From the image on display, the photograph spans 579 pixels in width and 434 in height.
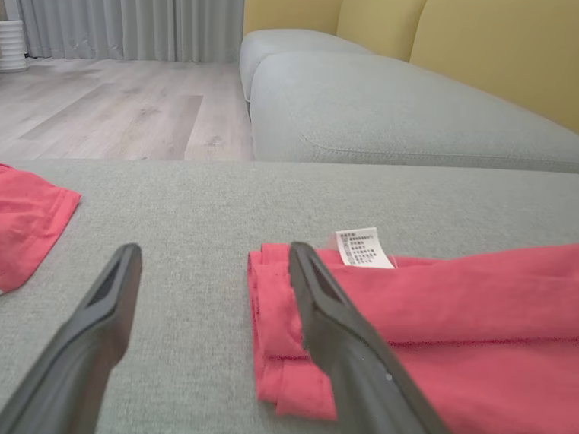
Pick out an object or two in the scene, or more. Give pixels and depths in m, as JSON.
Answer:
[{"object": "garment", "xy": [487, 330], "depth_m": 0.201}]

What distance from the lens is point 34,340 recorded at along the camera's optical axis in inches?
6.71

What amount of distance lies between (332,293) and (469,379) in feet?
0.432

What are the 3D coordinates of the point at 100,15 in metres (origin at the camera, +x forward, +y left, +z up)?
(3.097, 1.674, 1.830)

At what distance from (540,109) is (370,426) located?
1057mm

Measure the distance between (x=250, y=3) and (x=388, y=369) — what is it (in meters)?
2.936

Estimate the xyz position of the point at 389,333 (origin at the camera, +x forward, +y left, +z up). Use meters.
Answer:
(0.190, -0.047, -0.056)

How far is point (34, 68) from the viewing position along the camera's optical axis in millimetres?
2688

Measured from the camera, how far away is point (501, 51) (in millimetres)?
1078

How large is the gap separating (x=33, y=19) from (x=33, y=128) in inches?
93.51

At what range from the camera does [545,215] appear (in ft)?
1.155

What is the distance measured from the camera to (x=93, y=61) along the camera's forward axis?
3.123 m

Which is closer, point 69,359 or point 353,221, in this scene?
point 69,359

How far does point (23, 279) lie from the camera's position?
7.90 inches

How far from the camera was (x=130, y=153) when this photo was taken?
1342 millimetres

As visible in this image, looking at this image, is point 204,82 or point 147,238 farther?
point 204,82

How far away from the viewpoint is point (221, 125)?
173.1cm

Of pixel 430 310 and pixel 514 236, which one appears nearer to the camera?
pixel 430 310
